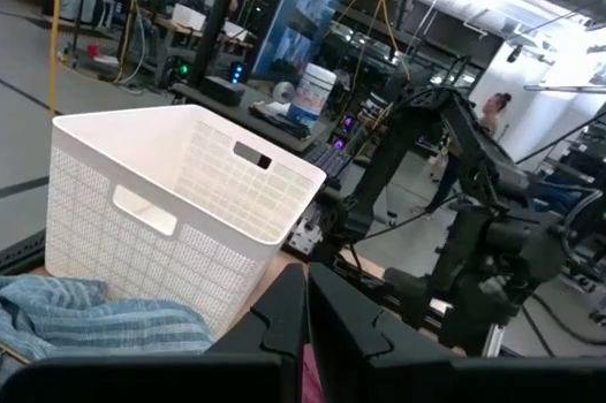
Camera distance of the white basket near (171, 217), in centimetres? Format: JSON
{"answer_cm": 40.9}

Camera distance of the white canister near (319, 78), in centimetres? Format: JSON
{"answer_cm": 121.9}

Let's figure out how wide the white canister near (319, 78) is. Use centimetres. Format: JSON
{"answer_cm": 10.5}

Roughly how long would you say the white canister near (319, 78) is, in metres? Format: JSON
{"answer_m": 0.184}

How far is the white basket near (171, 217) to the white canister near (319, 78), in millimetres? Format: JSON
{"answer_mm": 962}

